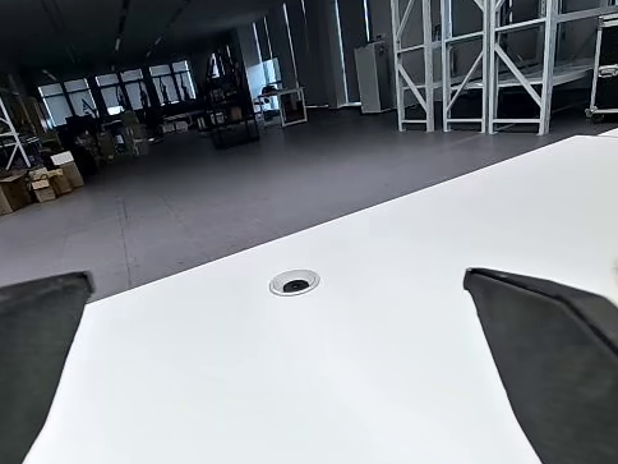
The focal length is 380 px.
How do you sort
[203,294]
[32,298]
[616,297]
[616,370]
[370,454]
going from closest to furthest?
[616,370] → [32,298] → [370,454] → [616,297] → [203,294]

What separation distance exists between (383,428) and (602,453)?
0.752 ft

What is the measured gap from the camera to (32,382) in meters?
0.071

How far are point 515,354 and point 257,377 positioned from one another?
288 mm

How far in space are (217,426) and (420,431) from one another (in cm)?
14.9

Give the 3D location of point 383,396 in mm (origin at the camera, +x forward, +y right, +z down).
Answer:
(283, 57, 126)

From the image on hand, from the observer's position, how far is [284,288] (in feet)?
1.581

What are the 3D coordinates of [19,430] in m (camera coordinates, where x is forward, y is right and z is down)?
(0.065, -0.052, 0.035)

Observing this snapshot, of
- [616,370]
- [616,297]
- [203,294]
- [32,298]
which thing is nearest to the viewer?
[616,370]

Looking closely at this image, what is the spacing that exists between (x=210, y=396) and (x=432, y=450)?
0.595 feet

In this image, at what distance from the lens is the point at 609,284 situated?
0.375 m

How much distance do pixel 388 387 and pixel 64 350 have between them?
10.15 inches

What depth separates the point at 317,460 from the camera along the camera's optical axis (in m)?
0.237

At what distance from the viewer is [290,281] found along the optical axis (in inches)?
19.47

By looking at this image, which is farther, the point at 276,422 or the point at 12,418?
the point at 276,422

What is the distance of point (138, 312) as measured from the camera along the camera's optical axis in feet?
1.555

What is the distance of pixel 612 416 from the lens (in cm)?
5.0

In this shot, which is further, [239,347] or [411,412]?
[239,347]

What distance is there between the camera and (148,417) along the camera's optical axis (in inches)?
11.84

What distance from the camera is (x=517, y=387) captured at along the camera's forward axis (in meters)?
0.074

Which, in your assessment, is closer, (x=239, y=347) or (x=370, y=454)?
(x=370, y=454)

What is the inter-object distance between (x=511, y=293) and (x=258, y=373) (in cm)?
29.3

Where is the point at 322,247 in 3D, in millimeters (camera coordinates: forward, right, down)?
(583, 20, 24)
